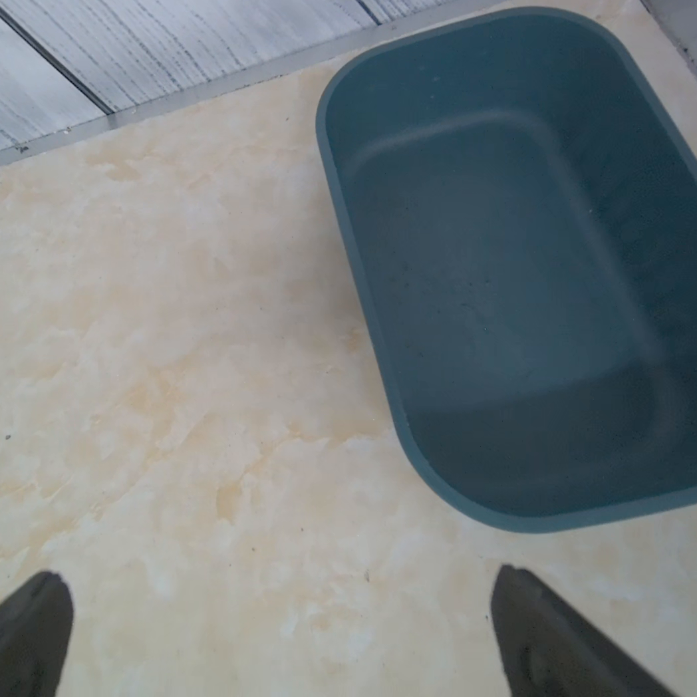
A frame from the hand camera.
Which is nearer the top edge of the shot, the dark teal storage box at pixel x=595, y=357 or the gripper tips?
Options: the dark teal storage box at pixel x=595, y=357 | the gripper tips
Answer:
the dark teal storage box at pixel x=595, y=357
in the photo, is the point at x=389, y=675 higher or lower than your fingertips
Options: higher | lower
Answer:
lower
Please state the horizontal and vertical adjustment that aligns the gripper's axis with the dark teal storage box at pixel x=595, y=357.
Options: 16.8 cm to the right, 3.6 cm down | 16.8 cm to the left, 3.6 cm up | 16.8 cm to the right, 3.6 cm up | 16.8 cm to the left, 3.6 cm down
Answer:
16.8 cm to the right, 3.6 cm down
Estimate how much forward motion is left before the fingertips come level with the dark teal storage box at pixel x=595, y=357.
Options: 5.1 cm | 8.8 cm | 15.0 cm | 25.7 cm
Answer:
15.0 cm
